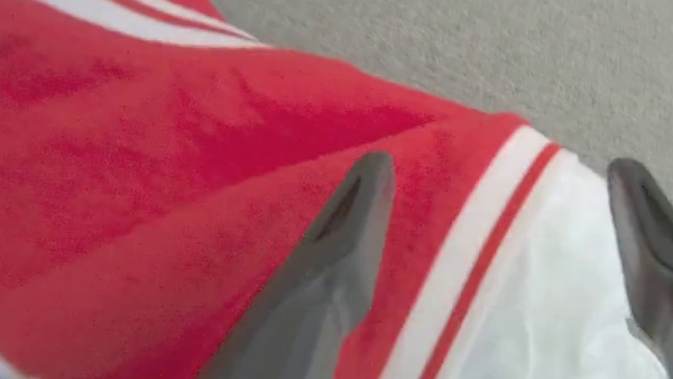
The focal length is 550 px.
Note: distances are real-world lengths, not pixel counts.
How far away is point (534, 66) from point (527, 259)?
0.097 m

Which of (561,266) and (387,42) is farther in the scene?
(387,42)

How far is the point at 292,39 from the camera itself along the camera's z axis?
0.186m

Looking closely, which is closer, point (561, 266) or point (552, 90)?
point (561, 266)

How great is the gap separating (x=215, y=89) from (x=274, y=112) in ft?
0.052

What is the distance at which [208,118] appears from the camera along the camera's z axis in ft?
0.501

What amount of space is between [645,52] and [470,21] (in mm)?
91

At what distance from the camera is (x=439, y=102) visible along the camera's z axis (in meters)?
0.165

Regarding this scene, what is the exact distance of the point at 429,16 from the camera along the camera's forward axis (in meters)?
0.203

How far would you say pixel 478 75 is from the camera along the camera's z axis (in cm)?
19.8

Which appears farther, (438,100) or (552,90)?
(552,90)

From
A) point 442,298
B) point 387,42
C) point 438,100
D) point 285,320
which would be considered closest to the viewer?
point 285,320

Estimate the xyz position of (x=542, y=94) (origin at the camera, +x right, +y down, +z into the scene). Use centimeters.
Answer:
(7.9, -3.6, 20.2)

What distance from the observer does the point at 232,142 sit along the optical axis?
15.3 centimetres

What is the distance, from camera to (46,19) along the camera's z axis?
15.0 cm

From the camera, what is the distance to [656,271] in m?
0.073

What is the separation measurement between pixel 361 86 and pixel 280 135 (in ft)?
0.089

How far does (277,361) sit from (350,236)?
2.2 cm

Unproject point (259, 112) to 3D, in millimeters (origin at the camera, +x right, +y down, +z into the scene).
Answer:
(-19, -20, 154)

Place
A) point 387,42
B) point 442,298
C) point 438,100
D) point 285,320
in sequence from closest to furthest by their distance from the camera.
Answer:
point 285,320 < point 442,298 < point 438,100 < point 387,42

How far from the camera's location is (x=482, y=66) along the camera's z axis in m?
0.200

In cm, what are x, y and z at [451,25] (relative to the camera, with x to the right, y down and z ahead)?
(4.3, -6.3, 20.4)

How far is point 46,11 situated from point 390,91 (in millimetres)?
89
